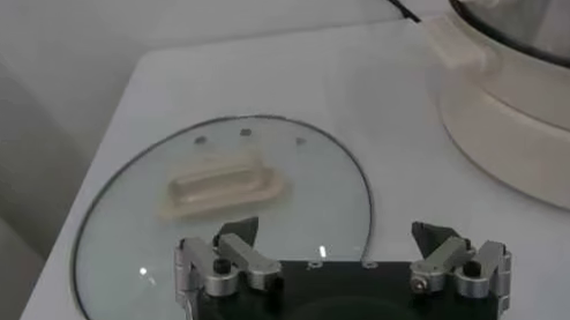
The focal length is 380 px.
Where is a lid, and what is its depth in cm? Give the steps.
Pixel: (315, 218)
Opposite edges: (74, 295), (349, 154)
Size in pixels = √((349 - 74)² + (295 - 154)²) = 309 px
Actual size ≈ 27.8 cm
Depth = focal length · actual size / size in pixels = 380 · 27.8 / 309 = 34.2 cm
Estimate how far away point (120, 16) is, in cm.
58.1
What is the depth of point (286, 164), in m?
0.401
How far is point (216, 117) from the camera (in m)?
0.482
